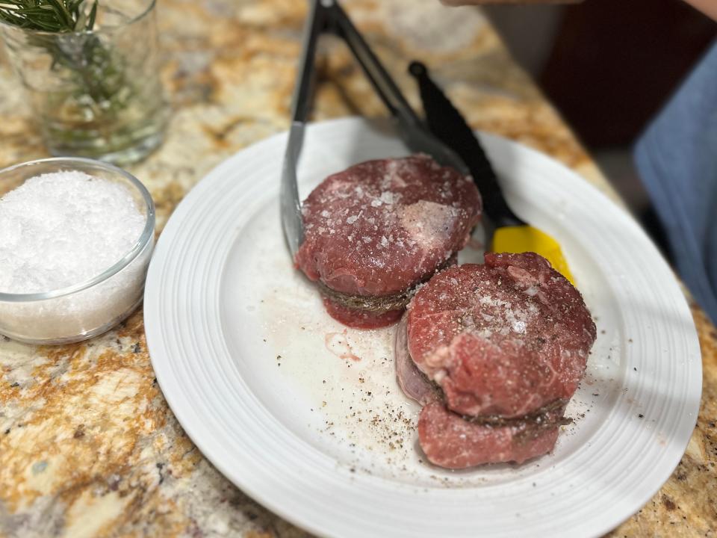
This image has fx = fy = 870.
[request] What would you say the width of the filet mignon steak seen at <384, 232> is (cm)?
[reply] approx. 8.6 centimeters
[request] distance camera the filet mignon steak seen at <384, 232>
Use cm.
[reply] approx. 41.5 centimeters
